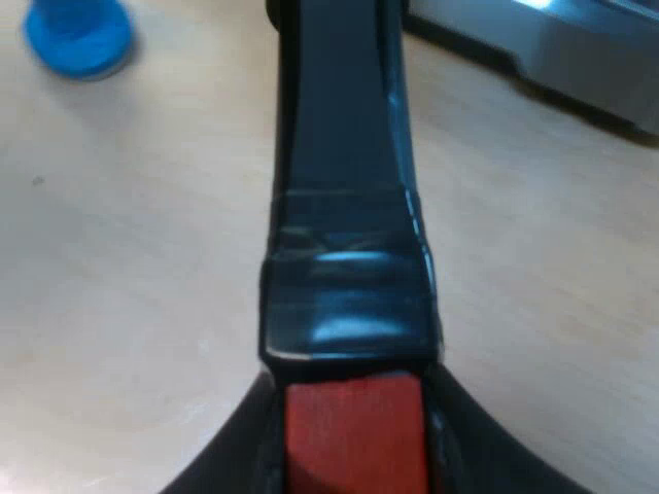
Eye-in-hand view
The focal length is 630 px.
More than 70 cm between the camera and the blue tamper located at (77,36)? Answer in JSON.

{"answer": false}

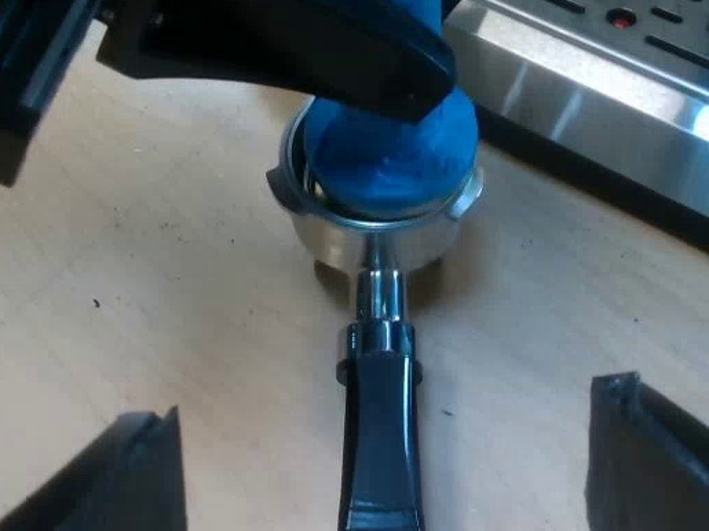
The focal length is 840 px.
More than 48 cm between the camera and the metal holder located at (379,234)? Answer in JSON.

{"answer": false}

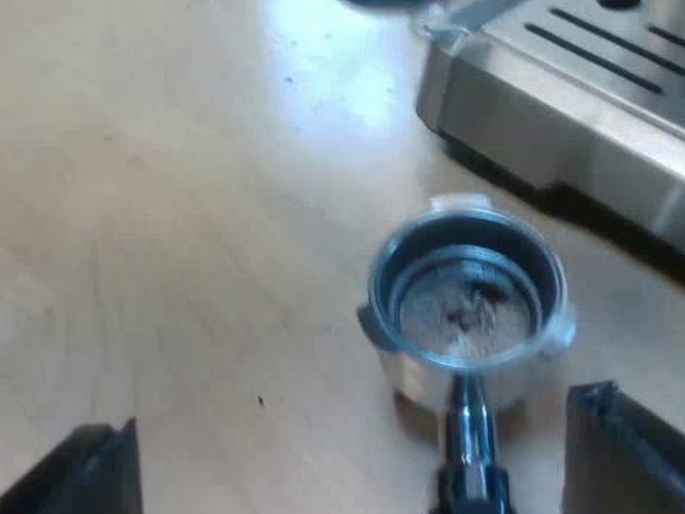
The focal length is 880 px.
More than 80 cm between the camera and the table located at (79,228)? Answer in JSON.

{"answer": false}

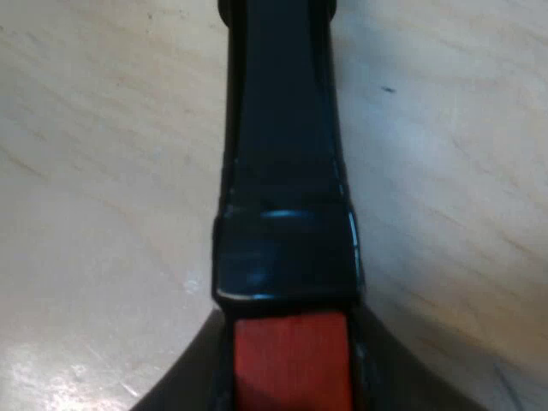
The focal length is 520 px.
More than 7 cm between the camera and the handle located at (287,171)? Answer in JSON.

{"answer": true}

